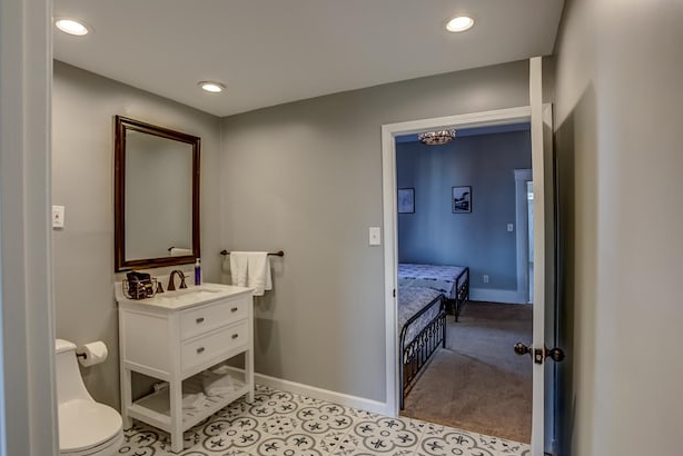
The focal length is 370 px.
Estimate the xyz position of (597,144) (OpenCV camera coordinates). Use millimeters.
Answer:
(762, -249, 1086)

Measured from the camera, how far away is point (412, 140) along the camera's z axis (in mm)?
6182

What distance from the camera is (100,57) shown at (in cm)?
204

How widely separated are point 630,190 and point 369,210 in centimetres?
176

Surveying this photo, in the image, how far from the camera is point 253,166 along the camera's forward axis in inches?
119

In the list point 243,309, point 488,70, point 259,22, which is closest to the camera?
point 259,22

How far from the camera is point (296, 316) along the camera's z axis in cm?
286

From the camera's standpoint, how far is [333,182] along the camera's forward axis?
2.68 m

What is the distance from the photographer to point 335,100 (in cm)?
265

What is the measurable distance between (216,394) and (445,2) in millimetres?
2680

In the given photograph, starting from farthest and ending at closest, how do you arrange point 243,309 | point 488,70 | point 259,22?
point 243,309 > point 488,70 > point 259,22

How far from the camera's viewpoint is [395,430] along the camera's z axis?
2325mm

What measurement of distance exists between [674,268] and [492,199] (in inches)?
214

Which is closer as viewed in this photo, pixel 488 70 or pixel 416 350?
pixel 488 70

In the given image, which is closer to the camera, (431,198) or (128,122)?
(128,122)

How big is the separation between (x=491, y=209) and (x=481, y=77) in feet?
12.8

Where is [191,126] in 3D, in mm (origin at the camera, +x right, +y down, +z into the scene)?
(-1172, -799, 2901)

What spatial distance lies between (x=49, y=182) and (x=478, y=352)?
3.90 meters

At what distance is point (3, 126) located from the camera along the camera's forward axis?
0.44 m

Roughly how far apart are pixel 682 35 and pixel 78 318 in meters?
2.78

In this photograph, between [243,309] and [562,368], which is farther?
[243,309]

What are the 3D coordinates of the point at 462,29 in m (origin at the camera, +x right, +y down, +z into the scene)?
(0.59, -0.97, 1.79)

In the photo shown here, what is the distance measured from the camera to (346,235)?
2.64m
